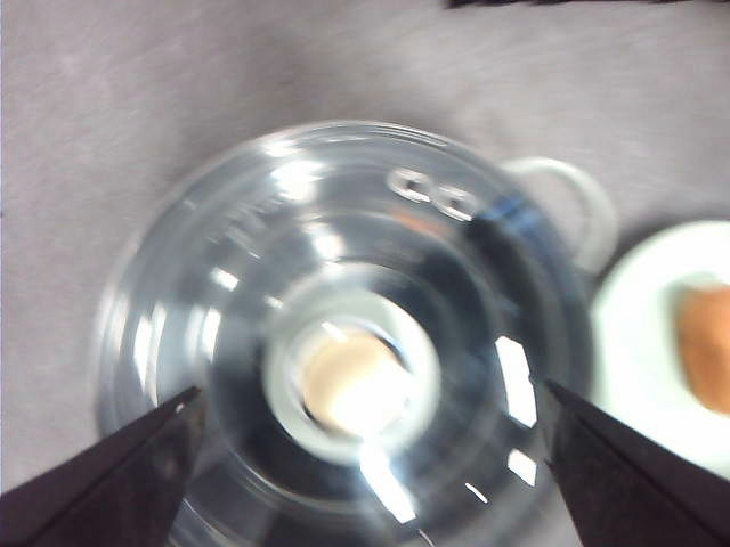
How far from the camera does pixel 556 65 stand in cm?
42.0

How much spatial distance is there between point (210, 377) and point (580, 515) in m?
0.262

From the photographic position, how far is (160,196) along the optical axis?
0.398 metres

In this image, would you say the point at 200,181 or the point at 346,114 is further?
the point at 346,114

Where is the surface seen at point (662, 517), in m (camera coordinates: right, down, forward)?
(0.043, 0.038, 0.080)

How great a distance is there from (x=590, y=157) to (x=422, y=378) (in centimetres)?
27.8

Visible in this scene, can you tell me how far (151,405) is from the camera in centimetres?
26.3

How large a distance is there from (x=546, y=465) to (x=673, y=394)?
0.655 feet

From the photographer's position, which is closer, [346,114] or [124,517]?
[124,517]

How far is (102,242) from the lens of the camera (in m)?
0.394

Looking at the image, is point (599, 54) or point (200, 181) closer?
point (200, 181)

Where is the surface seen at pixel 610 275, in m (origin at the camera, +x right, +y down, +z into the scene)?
(0.180, 0.002, 0.406)

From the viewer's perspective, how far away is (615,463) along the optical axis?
3.62 inches

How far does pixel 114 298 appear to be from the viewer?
24.8 centimetres

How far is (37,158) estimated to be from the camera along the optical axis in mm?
399

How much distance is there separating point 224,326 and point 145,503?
237mm

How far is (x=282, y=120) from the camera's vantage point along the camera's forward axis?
0.407m
